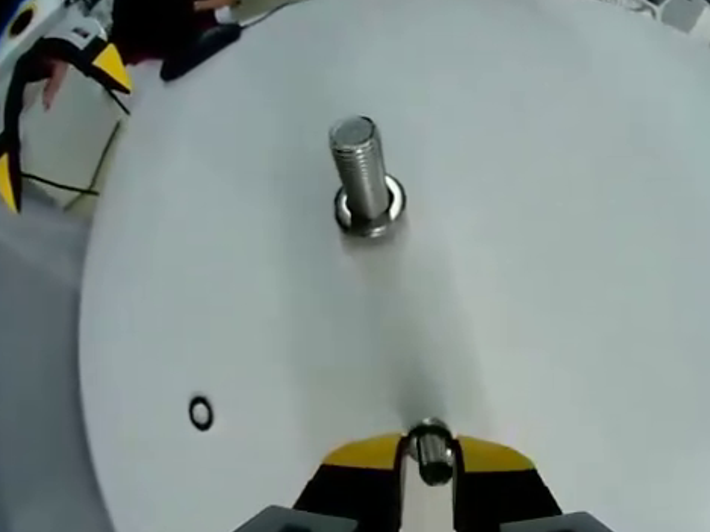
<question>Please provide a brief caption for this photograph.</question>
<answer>Robotic gripper working with metal hardware</answer>
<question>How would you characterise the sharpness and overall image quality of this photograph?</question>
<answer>The image is somewhat soft and low in detail, although the main objects remain recognisable.</answer>
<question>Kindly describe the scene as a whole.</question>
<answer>A gripper with yellow and black fingertips holds a small metal part above a white, curved-edged surface. A threaded metal bolt stands upright on the surface with a ring around its base, and a small dark ring lies to the left. Another yellow and black gripper and part of a person's hand are visible near the upper left.</answer>
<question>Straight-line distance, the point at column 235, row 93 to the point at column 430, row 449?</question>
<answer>31 cm</answer>
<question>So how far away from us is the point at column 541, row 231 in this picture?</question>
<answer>16 cm</answer>
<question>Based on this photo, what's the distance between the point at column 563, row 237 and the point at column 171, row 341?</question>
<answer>24 cm</answer>
